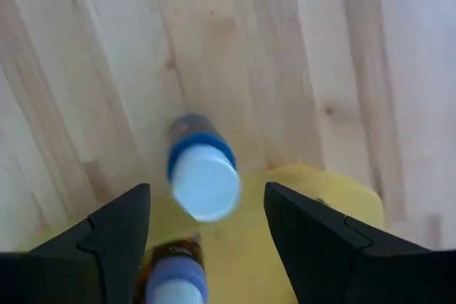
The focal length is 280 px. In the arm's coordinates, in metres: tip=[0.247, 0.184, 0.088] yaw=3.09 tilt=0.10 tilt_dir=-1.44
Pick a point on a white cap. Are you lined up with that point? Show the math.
White cap: at (204, 181)
Going straight down, the gripper lands at: (214, 196)
Error right in the picture ≈ -0.004 m
Error up in the picture ≈ 0.006 m
Picture right, in the arm's axes = (cos(yaw), sin(yaw)) = (cos(3.09), sin(3.09)) = (-0.999, 0.052)
Picture up, in the arm's axes = (-sin(yaw), cos(yaw)) = (-0.052, -0.999)
Move = error right × picture right + error up × picture up = -0.004 × (-0.999, 0.052) + 0.006 × (-0.052, -0.999) = (0.004, -0.006) m
New position = tip + move = (0.247, 0.184) + (0.004, -0.006) = (0.251, 0.178) m
Length of the move = √(0.004² + (-0.006)²) = 0.007 m
Lined up (within 0.02 m)? 0.007 < 0.02, so yes
